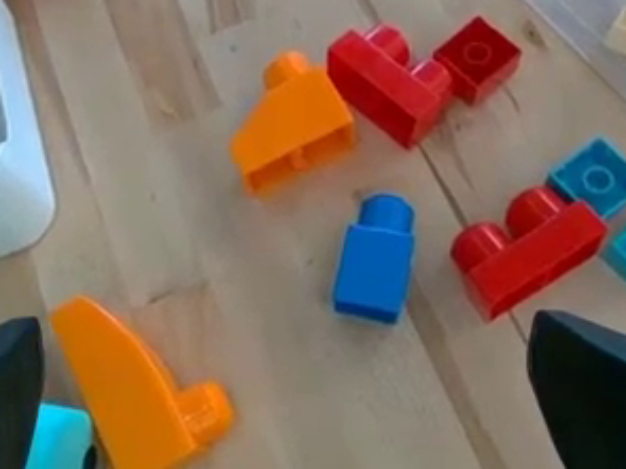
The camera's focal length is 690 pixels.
How far back is the surface at <406, 393> relative to the surface at <624, 459>, as seen by the camera, in millimeters? Answer: 249
How far back is the surface at <493, 1> relative to the surface at <378, 346>, as seen by the camera, in millimeters? Answer: 55
How far back is the surface at <578, 51> relative to the surface at <442, 467>, as seen by the camera, in millimeters? Answer: 62
The surface at <378, 346> from the surface at <406, 393>, distance, in millimeters? Answer: 26
distance the surface at <578, 51> and the surface at <624, 459>
[millimeters] Answer: 341
Work out how far the surface at <550, 168> is from the camera's viewpoint. [millimeters] Answer: 369
